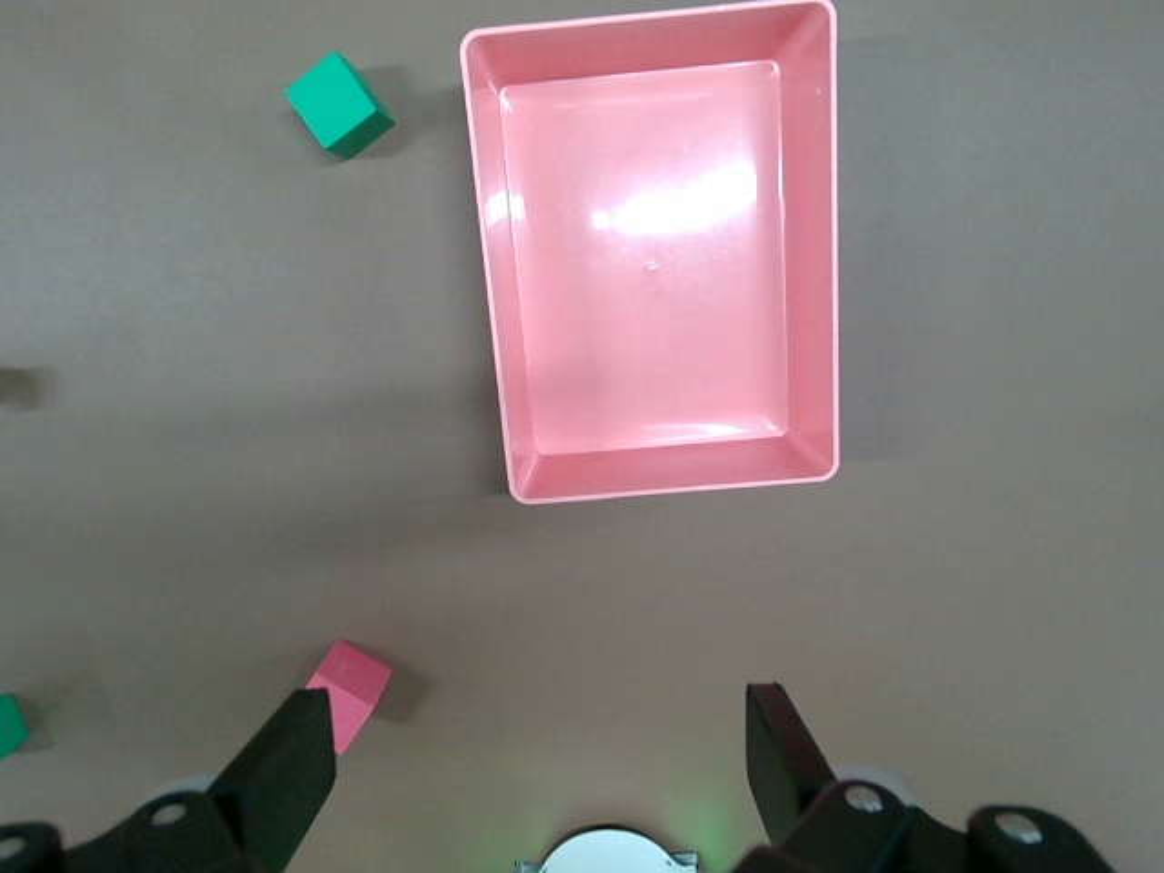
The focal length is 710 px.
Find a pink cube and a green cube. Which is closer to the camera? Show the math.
Pink cube: pixel (353, 677), depth ~ 62.9 cm
Green cube: pixel (333, 99), depth ~ 50.0 cm
Compare the depths: 50.0 < 62.9
Closer to the camera: green cube
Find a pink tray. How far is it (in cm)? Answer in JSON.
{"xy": [657, 150], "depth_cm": 54.6}
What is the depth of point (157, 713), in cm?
68.3
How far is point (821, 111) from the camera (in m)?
0.470
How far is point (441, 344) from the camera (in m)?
0.589
